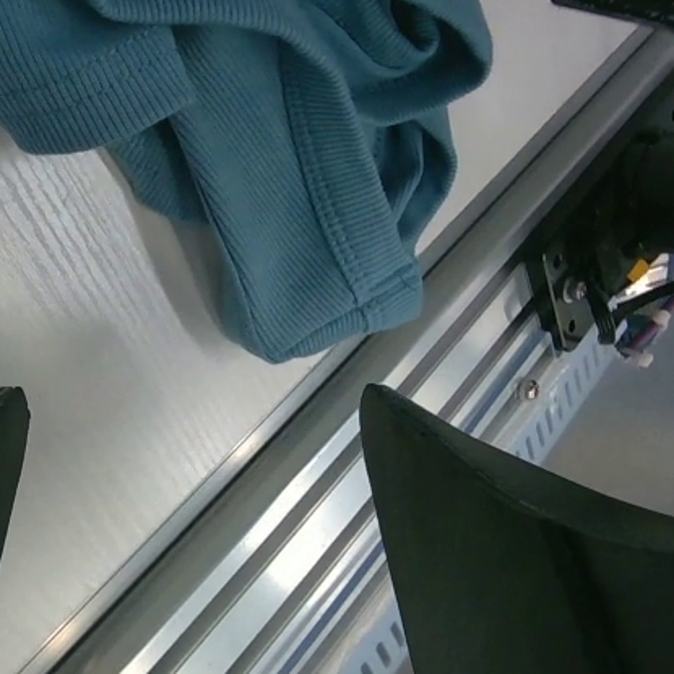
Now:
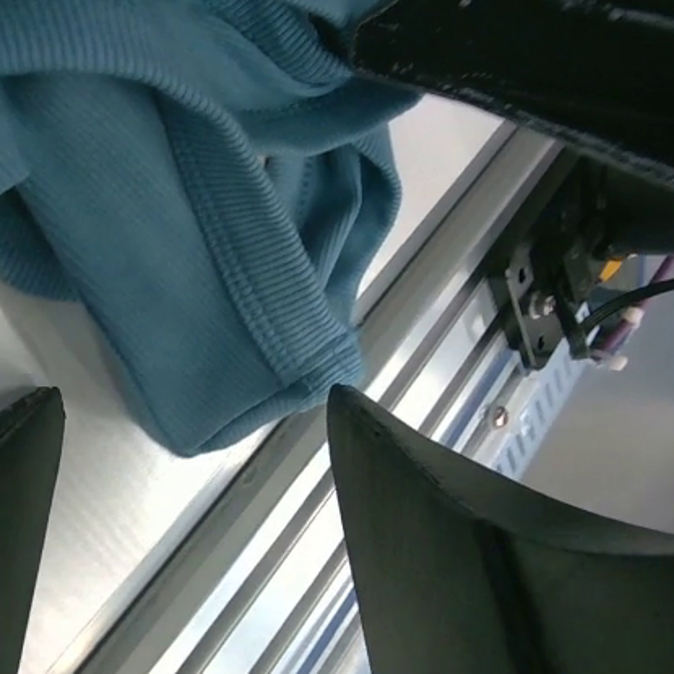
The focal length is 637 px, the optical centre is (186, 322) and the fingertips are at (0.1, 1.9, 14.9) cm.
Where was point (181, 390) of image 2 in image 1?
[275, 299]
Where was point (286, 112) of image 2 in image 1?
[367, 89]
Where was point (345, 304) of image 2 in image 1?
[408, 247]
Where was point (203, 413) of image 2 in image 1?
[291, 321]
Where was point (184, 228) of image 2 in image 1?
[288, 167]
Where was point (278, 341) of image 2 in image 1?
[356, 265]
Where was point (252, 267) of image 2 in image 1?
[340, 201]
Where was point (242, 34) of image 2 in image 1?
[336, 22]
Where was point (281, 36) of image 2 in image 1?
[369, 24]
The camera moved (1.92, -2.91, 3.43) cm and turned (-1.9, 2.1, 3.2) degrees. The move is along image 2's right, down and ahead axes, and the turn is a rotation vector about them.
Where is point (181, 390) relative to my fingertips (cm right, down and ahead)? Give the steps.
In image 1: (275, 299)
Lens distortion: small
Corrected for the turn = (275, 299) rotated by (1.9, -2.1, -3.2) degrees = (249, 274)
Disparity in y = 274 − 390 = -116 px
Pixels from centre = 274 − 322 = -48 px
Depth = (focal length × move down − pixels from centre × move ahead) / disparity = (637 × (-2.91) − (-48) × 3.43) / (-116) = (-1853.67 − (-164.64)) / (-116) = -1689.03 / (-116) = 14.6 cm
Right of the camera = (x − centre x) × depth / focal length = (181 − 186) × 14.6 / 637 = -0.1 cm
Down from the camera = (y − centre y) × depth / focal length = (390 − 322) × 14.6 / 637 = 1.6 cm
Offset = (right, down, depth) − fingertips = (-0.1, 1.6, 14.6) − (0.1, 1.9, 14.9) = (-0.2, -0.3, -0.3) cm
Between the fingers? yes
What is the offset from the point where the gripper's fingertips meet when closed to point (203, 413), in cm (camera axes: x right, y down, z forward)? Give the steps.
In image 1: (291, 321)
Lens distortion: small
Corrected for the turn = (291, 321) rotated by (1.9, -2.1, -3.2) degrees = (266, 295)
Disparity in y = 295 − 413 = -118 px
Pixels from centre = 295 − 322 = -27 px
Depth = (focal length × move down − pixels from centre × move ahead) / disparity = (637 × (-2.91) − (-27) × 3.43) / (-118) = (-1853.67 − (-92.61)) / (-118) = -1761.06 / (-118) = 14.9 cm
Right of the camera = (x − centre x) × depth / focal length = (203 − 186) × 14.9 / 637 = 0.4 cm
Down from the camera = (y − centre y) × depth / focal length = (413 − 322) × 14.9 / 637 = 2.1 cm
Offset = (right, down, depth) − fingertips = (0.4, 2.1, 14.9) − (0.1, 1.9, 14.9) = (0.3, 0.2, 0.0) cm
Between the fingers? yes
